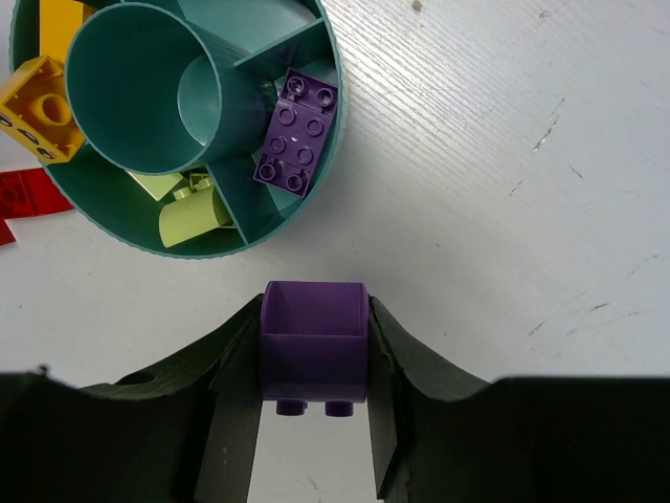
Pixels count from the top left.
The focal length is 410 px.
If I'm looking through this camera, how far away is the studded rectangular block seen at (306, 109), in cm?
~19.8 cm.

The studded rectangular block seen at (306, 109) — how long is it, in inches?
~2.3 in.

